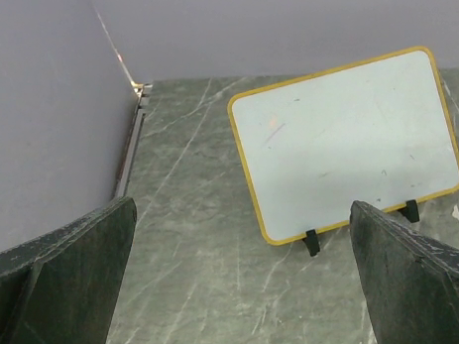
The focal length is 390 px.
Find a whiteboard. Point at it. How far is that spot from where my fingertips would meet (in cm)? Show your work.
Where the fingertips would meet: at (248, 208), depth ≈ 14.9 cm
Whiteboard: at (361, 131), depth ≈ 53.4 cm
Ahead = object depth − fingertip depth = 53.4 − 14.9 = 38.5 cm
Right of the fingertips ≈ 15.9 cm
Down from the fingertips ≈ -5.7 cm
Total distance = √(ahead² + right² + down²) = √(38.5² + 15.9² + (-5.7)²) = 42.0 cm
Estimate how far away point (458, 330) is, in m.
0.072
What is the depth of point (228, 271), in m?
0.541
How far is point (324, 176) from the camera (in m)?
0.530
